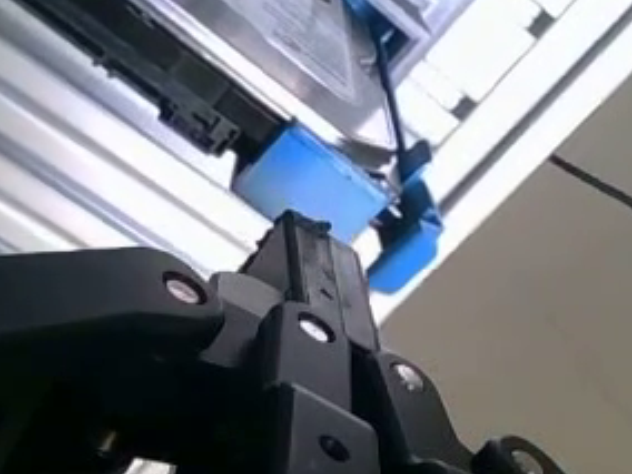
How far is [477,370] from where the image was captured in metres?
1.40

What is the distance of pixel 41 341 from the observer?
92 millimetres

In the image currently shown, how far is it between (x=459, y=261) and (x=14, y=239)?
39.71 inches

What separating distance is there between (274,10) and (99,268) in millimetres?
120

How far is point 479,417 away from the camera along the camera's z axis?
1.45 metres

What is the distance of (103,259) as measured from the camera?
4.30 inches

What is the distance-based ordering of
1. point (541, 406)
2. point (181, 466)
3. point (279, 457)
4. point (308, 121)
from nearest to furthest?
point (279, 457)
point (181, 466)
point (308, 121)
point (541, 406)

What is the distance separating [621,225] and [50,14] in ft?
4.02

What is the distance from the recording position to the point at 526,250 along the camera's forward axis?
1300 millimetres

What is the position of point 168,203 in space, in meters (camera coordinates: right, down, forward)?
(-0.059, -0.013, 0.350)

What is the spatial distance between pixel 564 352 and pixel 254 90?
1.30m

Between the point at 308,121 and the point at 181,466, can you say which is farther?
the point at 308,121

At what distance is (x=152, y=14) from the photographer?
0.543 feet

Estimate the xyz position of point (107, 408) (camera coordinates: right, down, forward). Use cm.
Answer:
(-2.6, 2.1, 10.7)

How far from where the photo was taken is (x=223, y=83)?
171mm

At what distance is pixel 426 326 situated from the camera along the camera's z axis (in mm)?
1359

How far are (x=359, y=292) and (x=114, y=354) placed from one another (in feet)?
0.17

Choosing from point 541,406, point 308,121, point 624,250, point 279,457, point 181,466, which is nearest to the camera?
point 279,457

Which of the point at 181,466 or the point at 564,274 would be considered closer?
the point at 181,466

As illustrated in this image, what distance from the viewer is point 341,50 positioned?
229 millimetres

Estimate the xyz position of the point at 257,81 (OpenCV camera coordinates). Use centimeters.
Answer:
(-1.1, -3.0, 17.2)

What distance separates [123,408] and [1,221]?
0.27 metres
